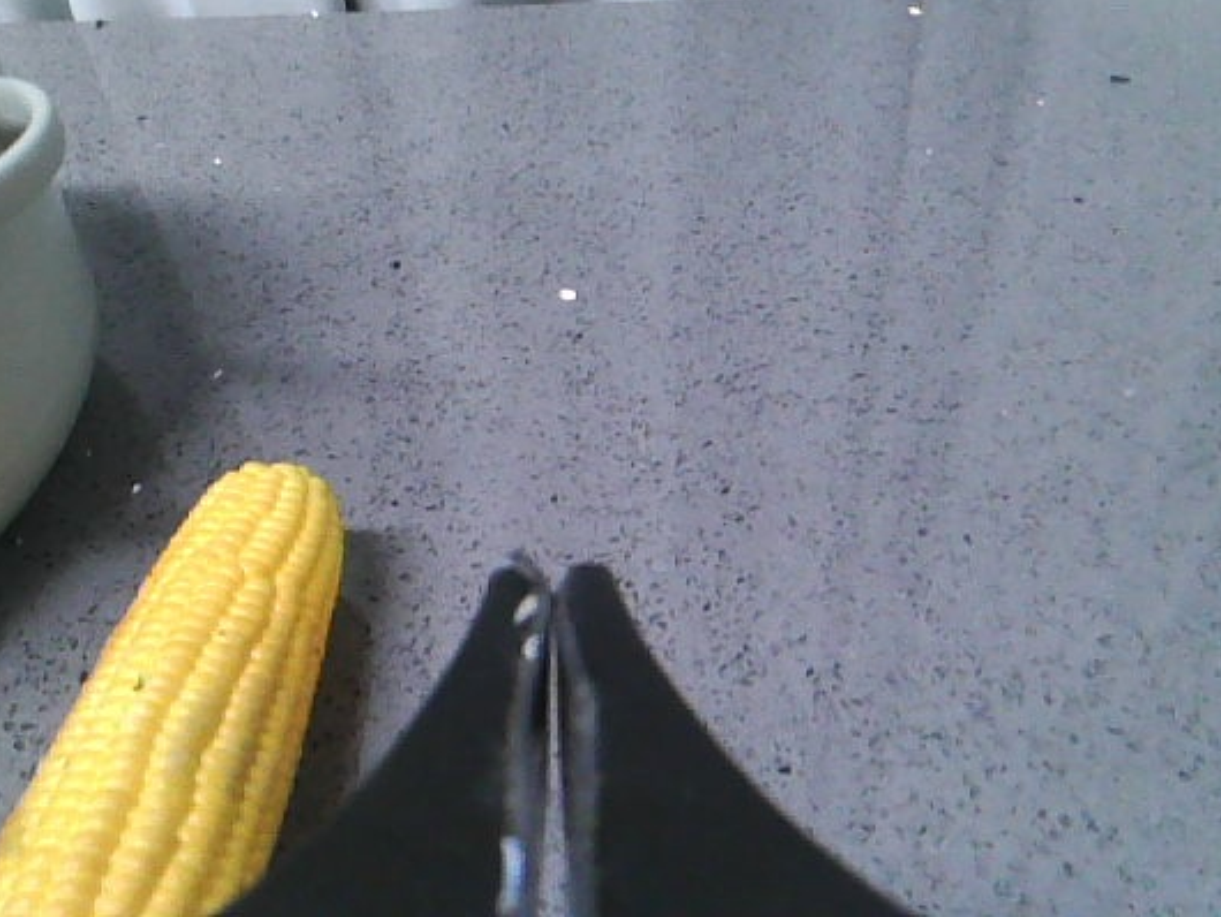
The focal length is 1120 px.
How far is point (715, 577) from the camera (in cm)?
29.5
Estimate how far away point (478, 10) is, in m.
0.59
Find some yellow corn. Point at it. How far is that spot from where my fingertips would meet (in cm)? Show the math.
Where the fingertips would meet: at (554, 646), depth: about 11.7 cm
Yellow corn: at (148, 814), depth: about 20.3 cm
Forward = object depth - fingertip depth = 20.3 - 11.7 = 8.6 cm
Right of the fingertips: about -7.2 cm
Down from the fingertips: about 5.3 cm
Total distance = sqrt(forward^2 + right^2 + down^2) = sqrt(8.6^2 + (-7.2)^2 + 5.3^2) = 12.4 cm
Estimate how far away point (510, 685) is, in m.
0.09
